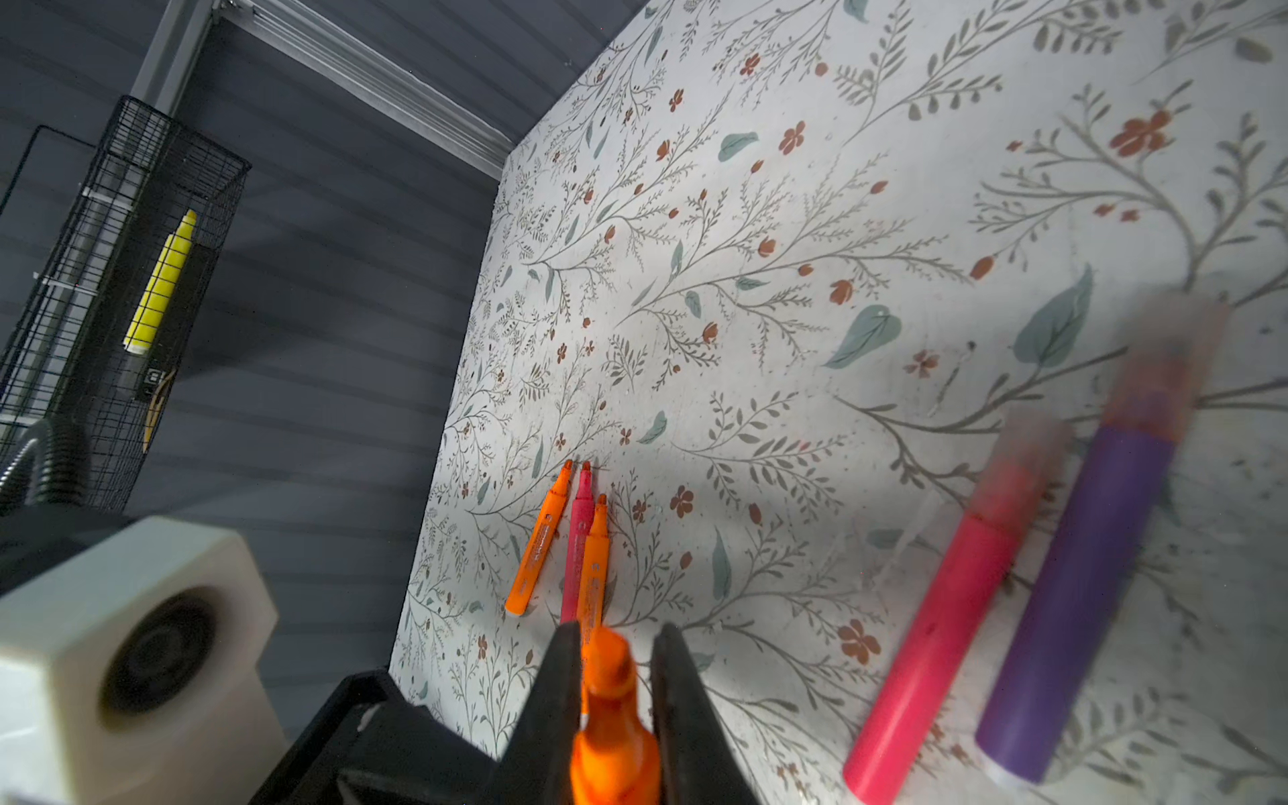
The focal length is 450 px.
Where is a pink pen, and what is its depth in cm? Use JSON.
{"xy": [583, 507], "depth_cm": 30.6}
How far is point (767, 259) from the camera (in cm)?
24.6
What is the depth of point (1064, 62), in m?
0.161
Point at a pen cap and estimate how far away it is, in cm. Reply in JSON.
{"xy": [1026, 459], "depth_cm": 13.8}
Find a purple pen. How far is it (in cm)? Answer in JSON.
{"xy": [1070, 608], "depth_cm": 12.2}
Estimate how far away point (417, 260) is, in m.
0.656
